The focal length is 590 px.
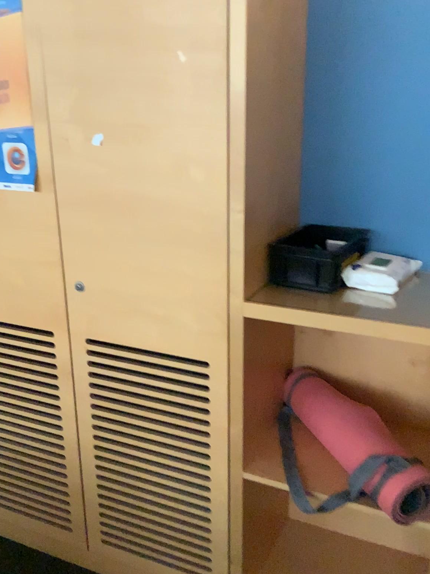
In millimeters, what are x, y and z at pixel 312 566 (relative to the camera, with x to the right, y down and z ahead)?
(323, 927, 1962)

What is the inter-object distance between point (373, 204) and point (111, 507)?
1.27 metres

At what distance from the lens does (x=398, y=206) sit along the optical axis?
5.59 feet

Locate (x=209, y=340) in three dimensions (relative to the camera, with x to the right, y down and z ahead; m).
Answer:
(-0.02, 0.14, 1.59)

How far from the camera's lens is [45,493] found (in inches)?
82.0

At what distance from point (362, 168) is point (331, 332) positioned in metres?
0.52

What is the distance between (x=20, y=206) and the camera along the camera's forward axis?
1741 mm

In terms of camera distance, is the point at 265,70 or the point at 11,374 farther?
the point at 11,374

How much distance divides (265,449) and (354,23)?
4.02 ft

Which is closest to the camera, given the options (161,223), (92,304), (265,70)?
(265,70)

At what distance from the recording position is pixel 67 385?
73.4 inches

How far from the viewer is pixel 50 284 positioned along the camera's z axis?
177cm

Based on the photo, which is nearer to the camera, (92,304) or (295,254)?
(295,254)

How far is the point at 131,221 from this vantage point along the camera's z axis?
1578 mm

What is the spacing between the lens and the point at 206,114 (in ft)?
4.58

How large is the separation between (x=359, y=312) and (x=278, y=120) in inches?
22.2

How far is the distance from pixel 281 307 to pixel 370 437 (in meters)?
0.44

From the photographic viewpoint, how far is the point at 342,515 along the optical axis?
82.3 inches

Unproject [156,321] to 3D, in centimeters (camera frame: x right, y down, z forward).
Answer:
(-16, 9, 164)

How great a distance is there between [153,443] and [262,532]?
1.89 ft

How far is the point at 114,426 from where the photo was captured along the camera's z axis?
1.83m

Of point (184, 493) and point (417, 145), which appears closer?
point (417, 145)

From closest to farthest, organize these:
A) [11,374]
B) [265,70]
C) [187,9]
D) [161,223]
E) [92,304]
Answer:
[187,9], [265,70], [161,223], [92,304], [11,374]
